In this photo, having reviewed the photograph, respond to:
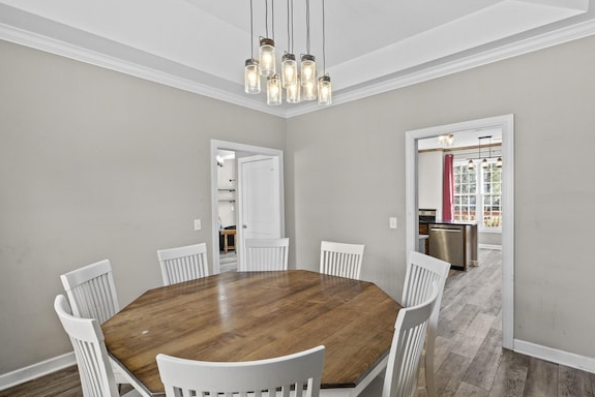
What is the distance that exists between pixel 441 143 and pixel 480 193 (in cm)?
263

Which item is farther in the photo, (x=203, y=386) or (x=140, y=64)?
(x=140, y=64)

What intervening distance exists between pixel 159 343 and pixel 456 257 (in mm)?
5574

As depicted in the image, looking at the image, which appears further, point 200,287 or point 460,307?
point 460,307

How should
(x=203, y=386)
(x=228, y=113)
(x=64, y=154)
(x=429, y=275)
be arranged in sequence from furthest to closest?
(x=228, y=113) > (x=64, y=154) > (x=429, y=275) > (x=203, y=386)

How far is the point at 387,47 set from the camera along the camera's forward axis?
10.4 feet

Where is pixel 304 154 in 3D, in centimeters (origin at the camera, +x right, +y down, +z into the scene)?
(9, -60, 424)

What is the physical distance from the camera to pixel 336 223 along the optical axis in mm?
3920

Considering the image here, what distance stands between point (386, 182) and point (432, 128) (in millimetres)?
717

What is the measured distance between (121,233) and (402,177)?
286 centimetres

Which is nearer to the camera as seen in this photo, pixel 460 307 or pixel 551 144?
pixel 551 144

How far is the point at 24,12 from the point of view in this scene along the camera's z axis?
200 centimetres

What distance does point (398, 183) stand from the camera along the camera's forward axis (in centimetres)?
339

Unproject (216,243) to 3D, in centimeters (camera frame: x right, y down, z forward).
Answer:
(-94, 52, 351)

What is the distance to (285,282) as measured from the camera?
7.23ft

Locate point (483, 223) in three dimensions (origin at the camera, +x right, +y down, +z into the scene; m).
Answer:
(4.81, 0.66, 8.10)

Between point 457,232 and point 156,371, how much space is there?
18.6 feet

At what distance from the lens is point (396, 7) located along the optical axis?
2521 mm

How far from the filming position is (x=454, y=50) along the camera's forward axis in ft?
9.10

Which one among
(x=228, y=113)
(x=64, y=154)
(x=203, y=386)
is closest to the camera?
(x=203, y=386)

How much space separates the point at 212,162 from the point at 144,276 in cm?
139

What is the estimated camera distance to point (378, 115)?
3.54m

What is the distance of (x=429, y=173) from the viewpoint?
8.34 metres
